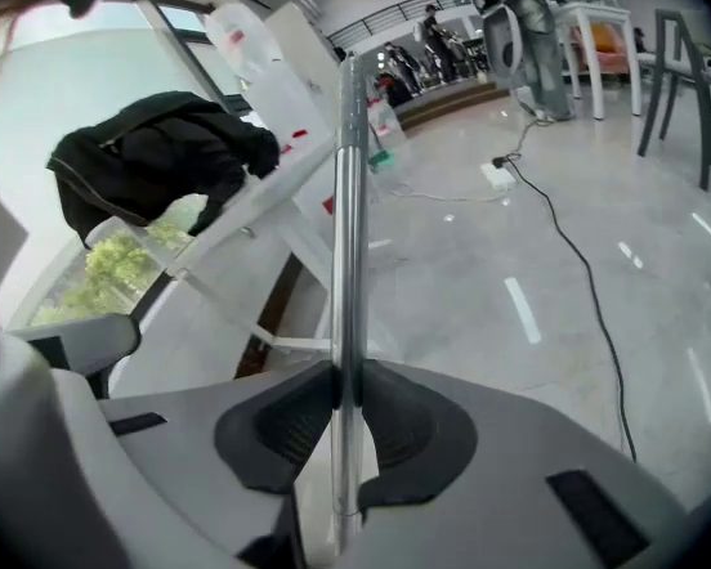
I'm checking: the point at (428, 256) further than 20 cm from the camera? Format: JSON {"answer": true}
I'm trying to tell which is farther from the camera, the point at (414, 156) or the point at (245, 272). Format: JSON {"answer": "point at (414, 156)"}
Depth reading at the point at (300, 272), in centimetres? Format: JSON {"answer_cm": 88.0}
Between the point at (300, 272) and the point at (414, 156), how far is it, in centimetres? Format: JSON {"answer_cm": 112.6}
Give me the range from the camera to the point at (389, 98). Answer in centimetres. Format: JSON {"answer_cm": 221.7}
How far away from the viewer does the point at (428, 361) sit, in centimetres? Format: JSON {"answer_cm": 39.3}
